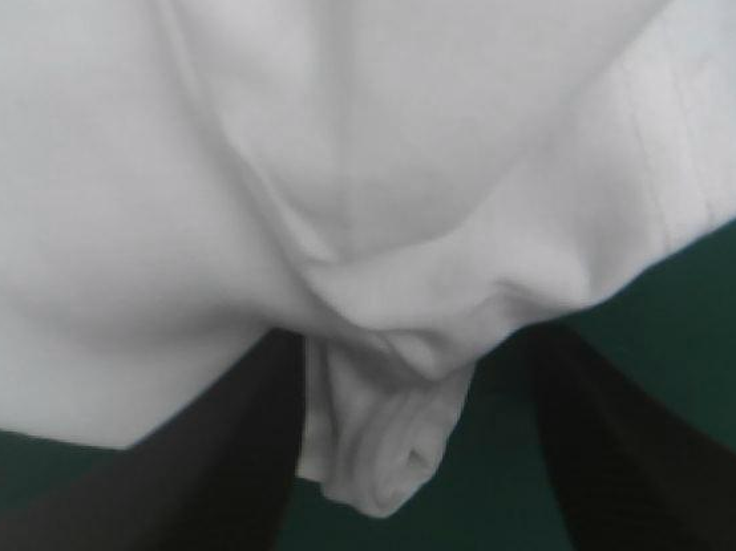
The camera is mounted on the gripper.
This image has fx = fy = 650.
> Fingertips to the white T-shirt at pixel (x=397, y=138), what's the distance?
57mm from the fingertips.
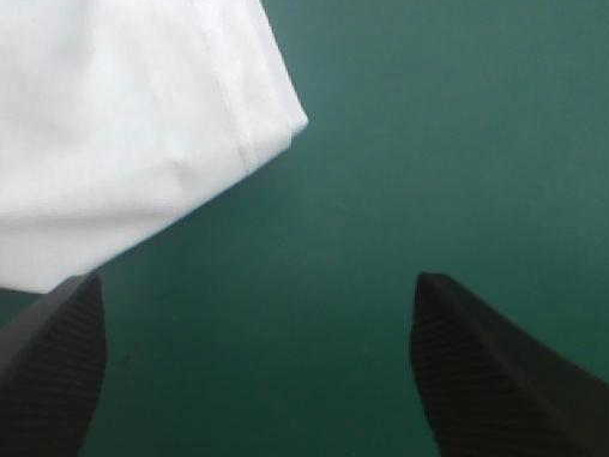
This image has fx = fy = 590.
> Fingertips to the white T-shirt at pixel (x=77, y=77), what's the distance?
138mm from the fingertips.
